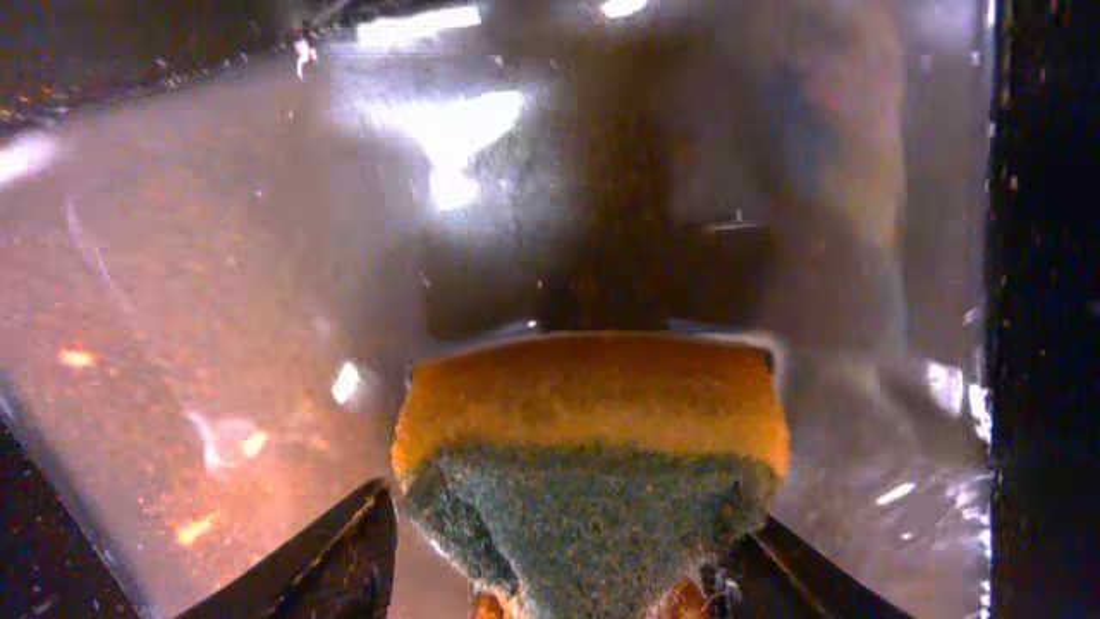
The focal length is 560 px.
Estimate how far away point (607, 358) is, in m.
0.073
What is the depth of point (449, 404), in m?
0.074
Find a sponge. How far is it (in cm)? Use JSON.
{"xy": [590, 446], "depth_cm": 6.8}
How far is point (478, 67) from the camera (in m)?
0.077
